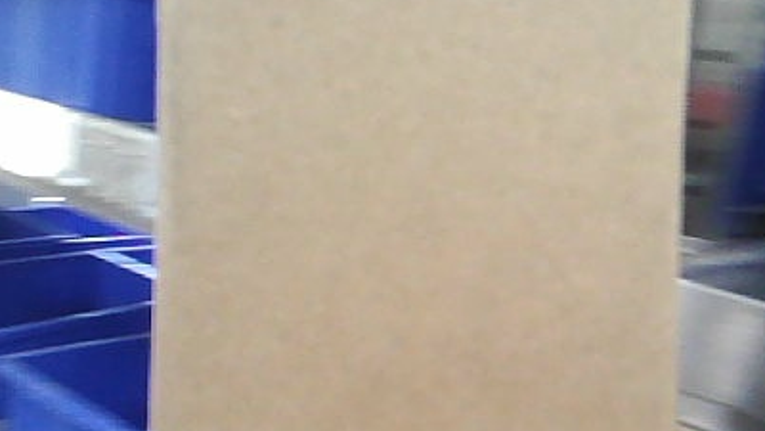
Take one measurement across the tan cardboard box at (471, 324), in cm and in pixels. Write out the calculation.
True size ~ 4.6 cm
Endpoints: (156, 318), (674, 328)
Size in pixels = sqrt((674 - 156)**2 + (328 - 318)**2) = 518 px
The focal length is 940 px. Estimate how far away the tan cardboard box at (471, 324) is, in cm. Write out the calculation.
Distance = focal length * true size / size in pixels = 940 * 4.6 / 518 = 8.3 cm
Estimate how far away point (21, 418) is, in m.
1.28
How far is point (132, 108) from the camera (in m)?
1.04
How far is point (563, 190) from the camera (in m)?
0.08
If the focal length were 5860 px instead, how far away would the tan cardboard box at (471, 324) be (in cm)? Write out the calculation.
Distance = focal length * true size / size in pixels = 5860 * 4.6 / 518 = 52.0 cm
